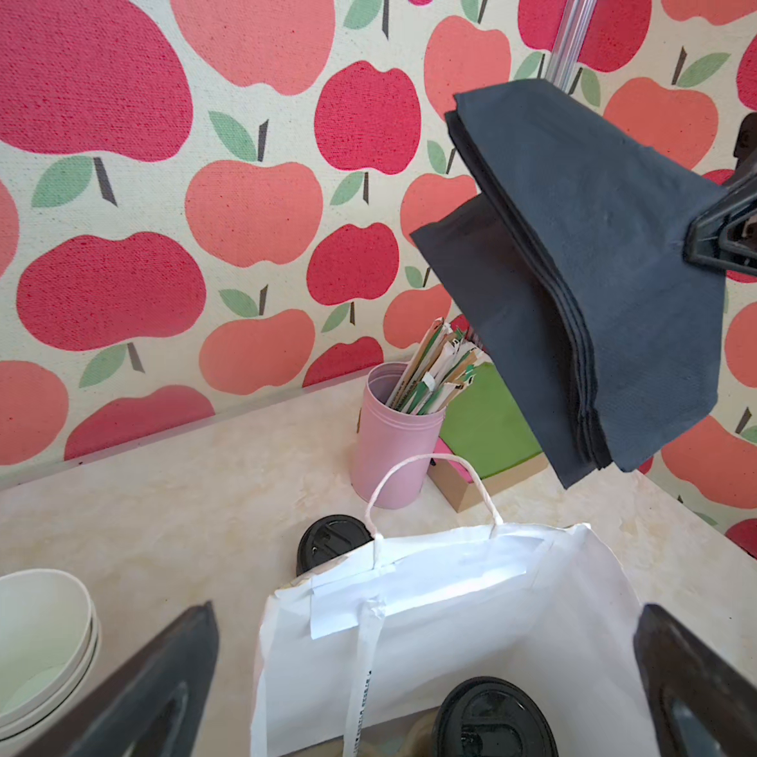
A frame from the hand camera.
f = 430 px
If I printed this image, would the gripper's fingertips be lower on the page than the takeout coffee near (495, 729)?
No.

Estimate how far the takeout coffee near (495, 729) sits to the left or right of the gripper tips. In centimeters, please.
The lateral offset of the takeout coffee near (495, 729) from the gripper fingertips is 5.2 centimeters right.

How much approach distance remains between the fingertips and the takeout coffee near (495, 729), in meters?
The fingertips would come level with the takeout coffee near (495, 729) after a forward move of 0.105 meters.

